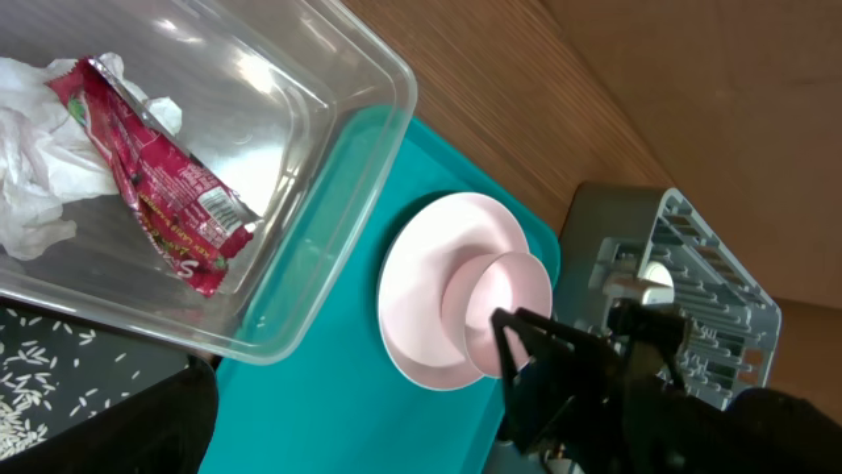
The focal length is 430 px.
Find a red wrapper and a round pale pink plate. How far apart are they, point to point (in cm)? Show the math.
Red wrapper: at (182, 203), depth ≈ 25.6 cm
Round pale pink plate: at (466, 228), depth ≈ 41.6 cm
Difference across the image ≈ 18.8 cm
Depth difference = 41.6 − 25.6 = 16.0 cm
Straight-line distance = √(difference across the image² + depth difference²) = √(18.8² + 16.0²) = 24.7 cm
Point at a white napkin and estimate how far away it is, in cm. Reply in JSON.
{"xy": [54, 169], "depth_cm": 21.5}
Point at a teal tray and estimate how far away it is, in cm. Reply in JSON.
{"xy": [325, 414], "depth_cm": 35.4}
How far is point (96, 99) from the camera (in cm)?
20.5
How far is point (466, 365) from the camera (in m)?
0.431
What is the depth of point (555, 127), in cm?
49.1
